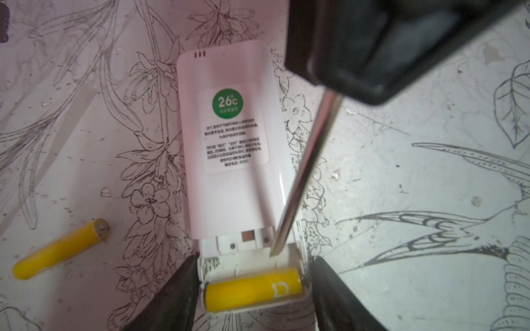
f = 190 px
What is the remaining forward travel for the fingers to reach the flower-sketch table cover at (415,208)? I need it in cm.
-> 2 centimeters
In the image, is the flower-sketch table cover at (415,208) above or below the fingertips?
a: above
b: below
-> a
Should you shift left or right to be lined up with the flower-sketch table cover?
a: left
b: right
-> b
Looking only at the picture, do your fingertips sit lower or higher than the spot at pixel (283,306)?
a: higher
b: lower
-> a
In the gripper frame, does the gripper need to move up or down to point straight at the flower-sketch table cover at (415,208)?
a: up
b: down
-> a
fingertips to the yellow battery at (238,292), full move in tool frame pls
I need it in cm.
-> 1 centimeter to the left; 0 centimeters down; 1 centimeter back
